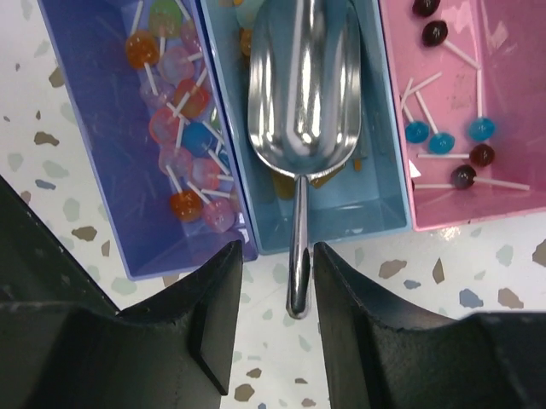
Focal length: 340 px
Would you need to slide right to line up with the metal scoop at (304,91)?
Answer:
Yes.
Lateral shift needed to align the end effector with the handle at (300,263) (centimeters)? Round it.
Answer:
1 cm to the right.
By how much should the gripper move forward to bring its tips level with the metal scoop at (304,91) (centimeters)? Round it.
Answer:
6 cm.
